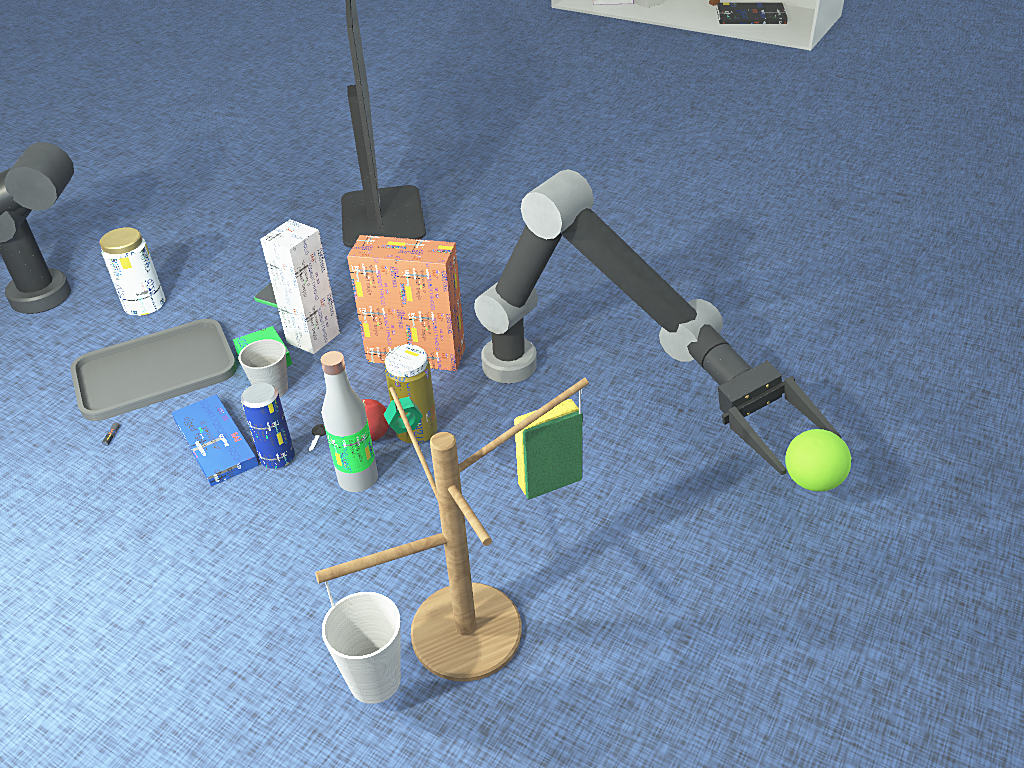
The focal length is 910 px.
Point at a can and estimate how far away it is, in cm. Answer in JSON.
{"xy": [268, 425], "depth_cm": 132.1}
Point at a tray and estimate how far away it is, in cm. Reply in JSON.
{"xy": [151, 369], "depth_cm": 157.0}
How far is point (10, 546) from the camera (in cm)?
128.9
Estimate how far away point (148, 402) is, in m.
1.500
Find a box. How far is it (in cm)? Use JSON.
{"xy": [214, 440], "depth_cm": 140.3}
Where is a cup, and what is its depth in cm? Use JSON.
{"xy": [362, 636], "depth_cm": 105.2}
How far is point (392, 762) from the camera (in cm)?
103.0
